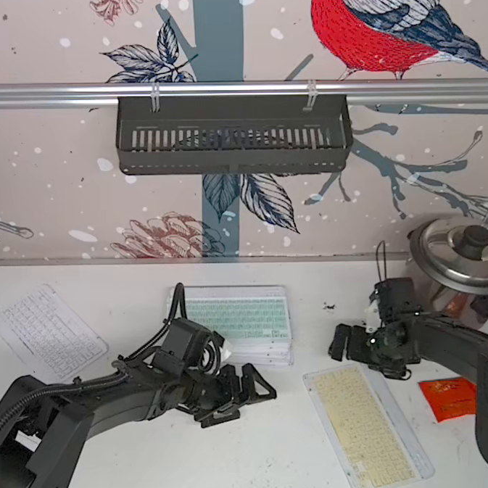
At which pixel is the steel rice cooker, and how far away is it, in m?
(462, 259), 0.966 m
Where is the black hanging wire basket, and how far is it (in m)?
(203, 141), 1.067 m
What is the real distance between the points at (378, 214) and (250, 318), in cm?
40.0
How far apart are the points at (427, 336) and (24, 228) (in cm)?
89.6
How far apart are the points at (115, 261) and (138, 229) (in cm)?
10.7
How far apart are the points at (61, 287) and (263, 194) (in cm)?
49.9
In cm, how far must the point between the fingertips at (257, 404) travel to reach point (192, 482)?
17.4
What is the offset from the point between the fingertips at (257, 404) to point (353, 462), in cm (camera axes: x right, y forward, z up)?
16.6, 0.5, -10.1
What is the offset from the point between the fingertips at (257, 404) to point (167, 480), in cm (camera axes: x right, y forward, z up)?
-15.6, -0.5, -13.0
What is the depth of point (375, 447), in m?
0.935
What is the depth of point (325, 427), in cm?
96.8
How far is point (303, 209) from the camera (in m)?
1.179
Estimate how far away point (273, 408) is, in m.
0.988
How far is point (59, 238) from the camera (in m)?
1.232
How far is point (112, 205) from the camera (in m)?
1.181
